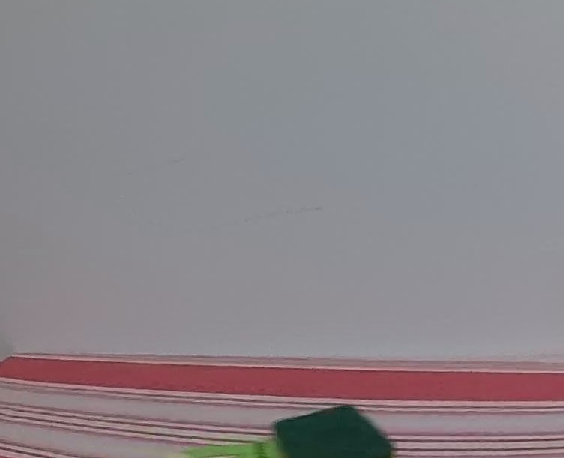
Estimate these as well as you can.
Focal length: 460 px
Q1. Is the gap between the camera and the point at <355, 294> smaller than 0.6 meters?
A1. Yes.

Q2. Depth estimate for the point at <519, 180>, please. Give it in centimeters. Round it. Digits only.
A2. 35

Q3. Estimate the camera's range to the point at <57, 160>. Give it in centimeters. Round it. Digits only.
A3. 40

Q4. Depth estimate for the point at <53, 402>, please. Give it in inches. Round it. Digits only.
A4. 13

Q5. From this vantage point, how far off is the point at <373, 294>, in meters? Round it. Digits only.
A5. 0.39

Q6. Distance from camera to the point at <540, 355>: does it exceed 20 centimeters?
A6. Yes.

